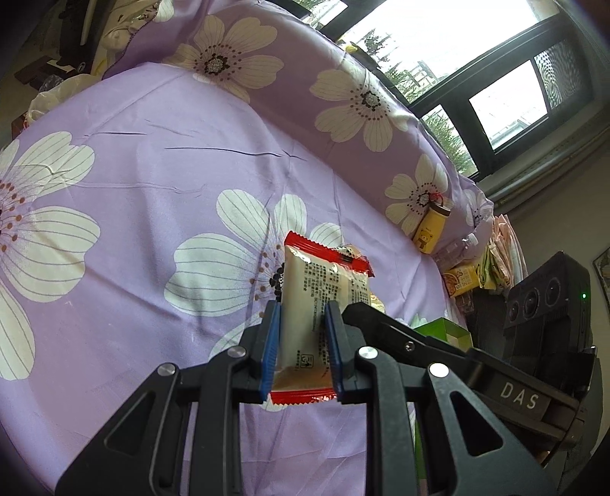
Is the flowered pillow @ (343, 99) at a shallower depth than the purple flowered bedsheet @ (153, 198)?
No
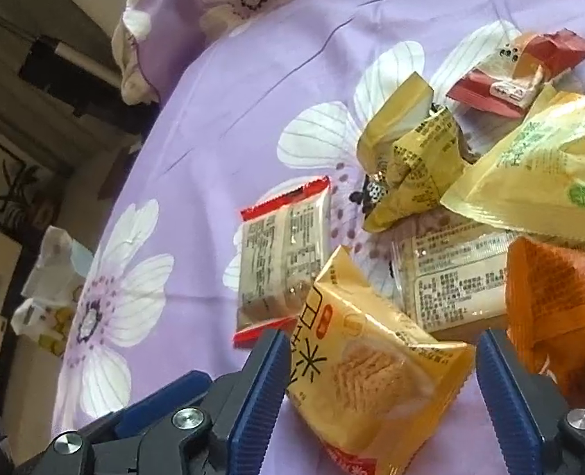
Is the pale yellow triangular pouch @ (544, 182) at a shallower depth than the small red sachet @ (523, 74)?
Yes
